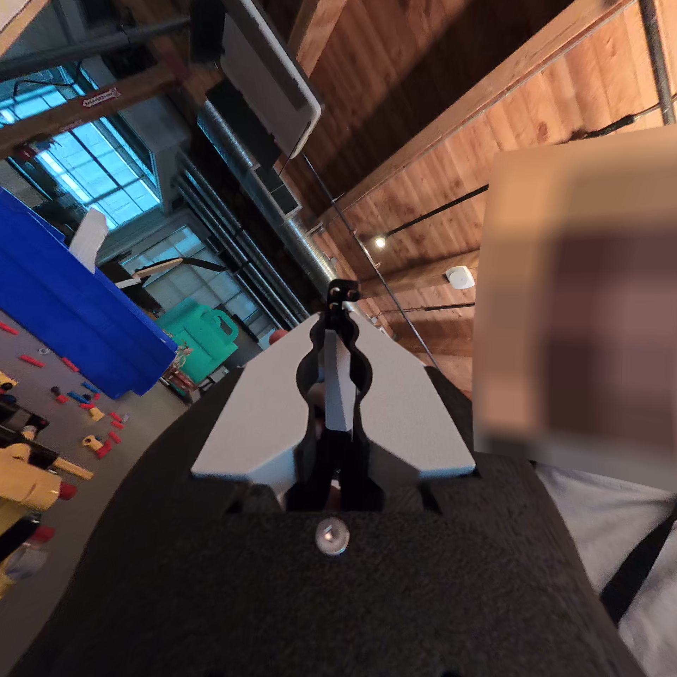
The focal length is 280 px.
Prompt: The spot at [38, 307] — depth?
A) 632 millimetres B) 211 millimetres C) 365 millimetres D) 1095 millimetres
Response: C)

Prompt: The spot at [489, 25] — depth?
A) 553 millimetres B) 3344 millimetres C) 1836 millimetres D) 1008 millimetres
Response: C)

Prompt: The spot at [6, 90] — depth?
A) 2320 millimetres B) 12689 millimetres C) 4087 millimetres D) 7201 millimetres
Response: C)

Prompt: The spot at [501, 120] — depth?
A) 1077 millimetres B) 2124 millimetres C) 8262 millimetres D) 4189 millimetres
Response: B)

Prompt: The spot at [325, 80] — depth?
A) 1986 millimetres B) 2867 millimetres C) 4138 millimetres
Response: B)

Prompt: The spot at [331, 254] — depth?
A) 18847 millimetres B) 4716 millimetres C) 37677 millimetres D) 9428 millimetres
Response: B)

